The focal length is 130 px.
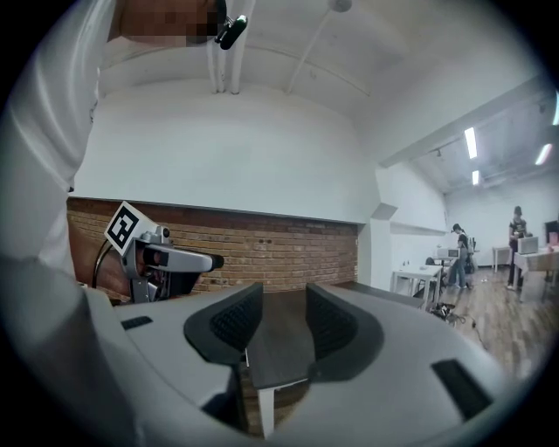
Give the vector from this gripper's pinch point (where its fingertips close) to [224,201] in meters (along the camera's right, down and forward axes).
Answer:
(-0.423, -0.198, 0.821)

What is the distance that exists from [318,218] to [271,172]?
1.896ft

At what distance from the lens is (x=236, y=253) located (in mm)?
1030

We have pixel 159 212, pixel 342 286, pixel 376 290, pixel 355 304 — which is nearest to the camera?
pixel 355 304

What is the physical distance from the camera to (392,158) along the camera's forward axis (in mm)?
1155

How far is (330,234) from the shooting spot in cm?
132.9

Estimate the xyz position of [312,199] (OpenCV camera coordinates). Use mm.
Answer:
(262, -189, 1150)

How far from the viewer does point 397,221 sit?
1.526 m

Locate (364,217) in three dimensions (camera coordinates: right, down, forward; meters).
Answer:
(0.912, -0.032, 1.336)

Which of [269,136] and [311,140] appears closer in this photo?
[269,136]

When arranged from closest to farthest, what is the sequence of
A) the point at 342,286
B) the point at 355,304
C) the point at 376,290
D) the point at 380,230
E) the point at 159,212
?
the point at 355,304 → the point at 159,212 → the point at 376,290 → the point at 342,286 → the point at 380,230

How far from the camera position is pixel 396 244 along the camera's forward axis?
1.707 meters

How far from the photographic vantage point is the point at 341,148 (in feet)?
4.582

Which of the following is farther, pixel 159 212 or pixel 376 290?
pixel 376 290

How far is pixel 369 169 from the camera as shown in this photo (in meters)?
1.301

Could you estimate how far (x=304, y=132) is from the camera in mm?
1261

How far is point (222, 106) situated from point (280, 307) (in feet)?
6.138

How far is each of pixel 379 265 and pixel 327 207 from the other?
3.031 feet

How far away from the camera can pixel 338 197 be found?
1.249m

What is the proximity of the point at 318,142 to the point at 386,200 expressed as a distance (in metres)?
0.970

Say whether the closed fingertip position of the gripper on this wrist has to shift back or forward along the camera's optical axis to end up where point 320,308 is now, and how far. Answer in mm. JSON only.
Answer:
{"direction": "back", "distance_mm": 25}

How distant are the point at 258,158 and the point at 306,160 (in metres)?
0.454

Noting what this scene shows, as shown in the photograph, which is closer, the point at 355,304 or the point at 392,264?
the point at 355,304

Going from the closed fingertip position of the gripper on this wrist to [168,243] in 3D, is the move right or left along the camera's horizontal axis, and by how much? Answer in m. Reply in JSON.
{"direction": "left", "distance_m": 0.206}

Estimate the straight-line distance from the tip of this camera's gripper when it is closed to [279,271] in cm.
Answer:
108.1

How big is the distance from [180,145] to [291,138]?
1022 millimetres

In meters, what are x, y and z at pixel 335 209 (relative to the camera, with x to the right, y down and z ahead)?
(0.510, -0.112, 1.218)
